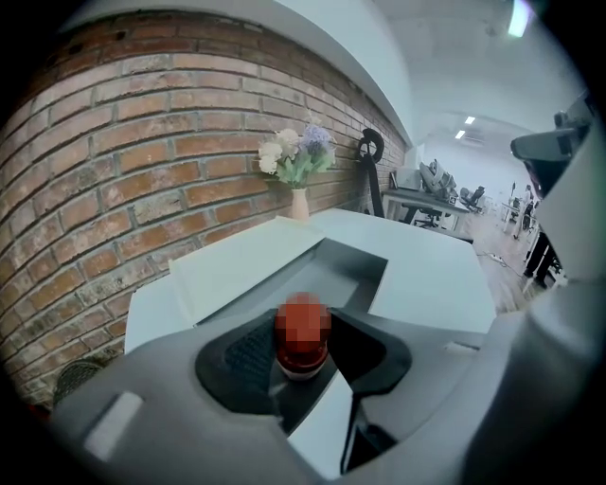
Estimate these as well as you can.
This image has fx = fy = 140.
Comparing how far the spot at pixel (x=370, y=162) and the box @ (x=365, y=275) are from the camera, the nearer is the box @ (x=365, y=275).
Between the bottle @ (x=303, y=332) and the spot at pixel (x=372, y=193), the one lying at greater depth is the spot at pixel (x=372, y=193).
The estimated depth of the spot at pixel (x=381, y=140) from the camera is 53.7 cm.
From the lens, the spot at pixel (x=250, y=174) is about 36.4 cm away.
